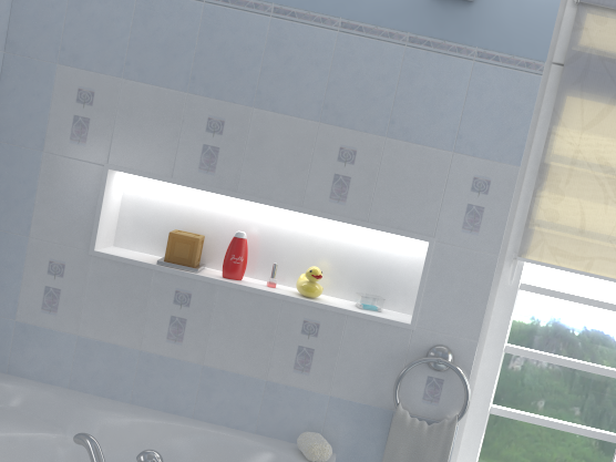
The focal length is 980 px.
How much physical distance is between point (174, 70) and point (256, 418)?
135 centimetres

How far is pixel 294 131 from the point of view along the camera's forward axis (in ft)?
12.1

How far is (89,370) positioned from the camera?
389 centimetres

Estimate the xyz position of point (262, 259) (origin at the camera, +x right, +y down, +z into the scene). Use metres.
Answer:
(-0.18, 0.12, 3.94)

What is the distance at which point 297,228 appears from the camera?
12.8ft

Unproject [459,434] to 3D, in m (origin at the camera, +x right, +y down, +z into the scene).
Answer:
(0.61, 0.82, 3.87)

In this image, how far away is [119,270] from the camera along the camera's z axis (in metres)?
3.84

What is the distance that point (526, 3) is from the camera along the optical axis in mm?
3517

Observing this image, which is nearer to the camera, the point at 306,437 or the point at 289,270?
the point at 306,437

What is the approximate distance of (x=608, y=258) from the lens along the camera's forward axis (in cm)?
369

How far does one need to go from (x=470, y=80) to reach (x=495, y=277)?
30.7 inches

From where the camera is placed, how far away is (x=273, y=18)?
12.1ft

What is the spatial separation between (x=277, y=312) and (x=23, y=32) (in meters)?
1.41

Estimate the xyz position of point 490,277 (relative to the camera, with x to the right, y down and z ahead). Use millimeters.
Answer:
(675, 171, 3601)

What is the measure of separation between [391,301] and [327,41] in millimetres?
1025

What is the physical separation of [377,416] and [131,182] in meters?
1.35

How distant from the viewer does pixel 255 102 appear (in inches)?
146

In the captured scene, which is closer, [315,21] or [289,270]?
[315,21]

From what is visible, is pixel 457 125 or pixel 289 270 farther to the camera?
pixel 289 270

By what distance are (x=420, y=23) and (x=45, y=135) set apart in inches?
58.0

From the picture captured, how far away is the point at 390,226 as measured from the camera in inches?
144
